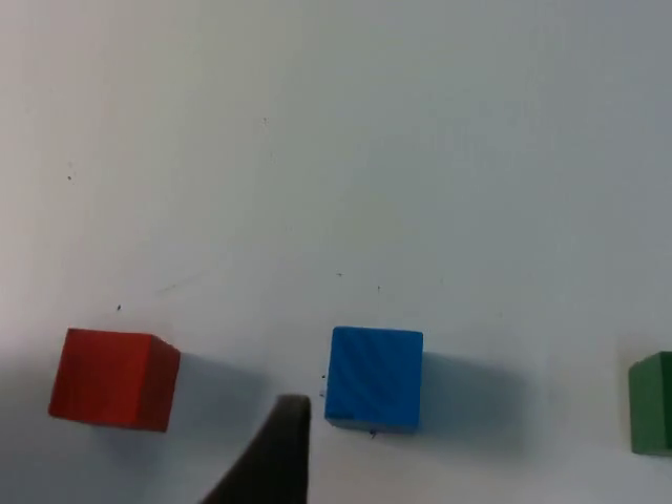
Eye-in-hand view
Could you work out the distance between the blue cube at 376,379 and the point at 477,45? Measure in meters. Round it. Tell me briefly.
The 3D distance between the blue cube at 376,379 and the point at 477,45 comes to 0.26 m.
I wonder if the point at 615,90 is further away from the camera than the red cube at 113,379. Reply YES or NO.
YES
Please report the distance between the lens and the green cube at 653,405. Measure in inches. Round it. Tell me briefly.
Measured from the camera, the green cube at 653,405 is 13 in away.
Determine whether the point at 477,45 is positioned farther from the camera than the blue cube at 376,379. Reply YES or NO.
YES
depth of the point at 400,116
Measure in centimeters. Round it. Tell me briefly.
Seen from the camera, the point at 400,116 lies at a depth of 45 cm.
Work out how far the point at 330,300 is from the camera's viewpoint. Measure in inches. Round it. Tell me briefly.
Seen from the camera, the point at 330,300 lies at a depth of 16 in.
